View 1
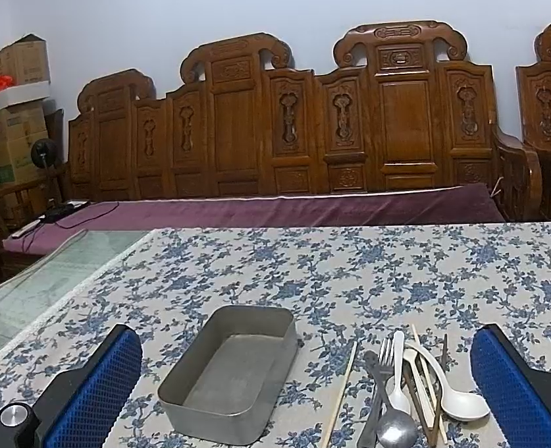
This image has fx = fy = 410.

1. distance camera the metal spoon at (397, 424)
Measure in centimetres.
39.6 cm
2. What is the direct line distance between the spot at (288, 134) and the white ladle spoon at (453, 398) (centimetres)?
135.3 cm
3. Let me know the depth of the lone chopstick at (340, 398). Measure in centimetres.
45.2 cm
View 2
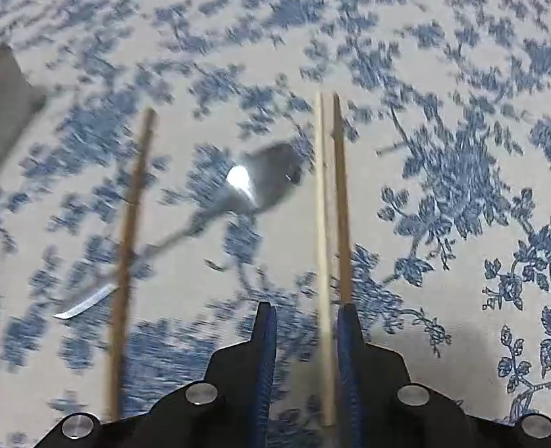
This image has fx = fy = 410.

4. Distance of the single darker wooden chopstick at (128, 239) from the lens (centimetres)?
19.8 cm
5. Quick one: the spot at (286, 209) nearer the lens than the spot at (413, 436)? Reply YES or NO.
NO
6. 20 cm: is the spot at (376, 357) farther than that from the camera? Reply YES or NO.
NO
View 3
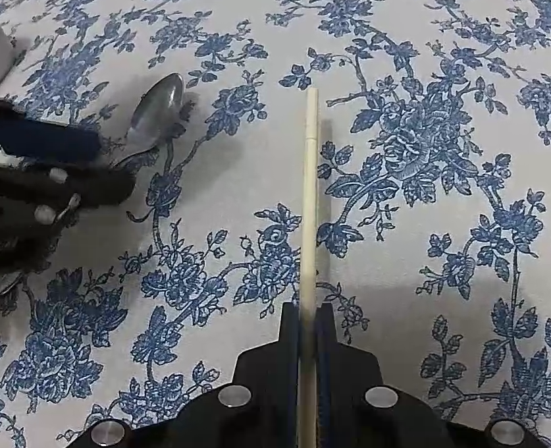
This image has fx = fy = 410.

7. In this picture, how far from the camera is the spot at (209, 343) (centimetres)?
14.9 cm
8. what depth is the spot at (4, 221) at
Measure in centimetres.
9.9 cm
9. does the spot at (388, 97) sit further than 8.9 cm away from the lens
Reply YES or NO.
YES
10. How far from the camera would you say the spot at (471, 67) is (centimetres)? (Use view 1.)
132.5 cm
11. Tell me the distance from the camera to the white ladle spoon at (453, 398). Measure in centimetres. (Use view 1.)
39.4 cm
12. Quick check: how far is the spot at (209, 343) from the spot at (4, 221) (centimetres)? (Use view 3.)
8.7 cm
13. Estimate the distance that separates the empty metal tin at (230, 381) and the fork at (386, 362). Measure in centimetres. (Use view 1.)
20.7 cm
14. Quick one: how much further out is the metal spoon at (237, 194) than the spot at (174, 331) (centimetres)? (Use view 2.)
4.0 cm
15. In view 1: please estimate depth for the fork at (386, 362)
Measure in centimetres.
49.5 cm
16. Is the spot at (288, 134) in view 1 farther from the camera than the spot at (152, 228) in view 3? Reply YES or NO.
YES
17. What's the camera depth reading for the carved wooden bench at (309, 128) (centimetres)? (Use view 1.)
158.5 cm
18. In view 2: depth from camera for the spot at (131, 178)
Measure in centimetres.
22.0 cm
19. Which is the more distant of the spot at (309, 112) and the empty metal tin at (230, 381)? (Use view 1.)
the spot at (309, 112)
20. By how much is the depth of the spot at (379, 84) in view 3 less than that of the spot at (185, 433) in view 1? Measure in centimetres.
22.2 cm
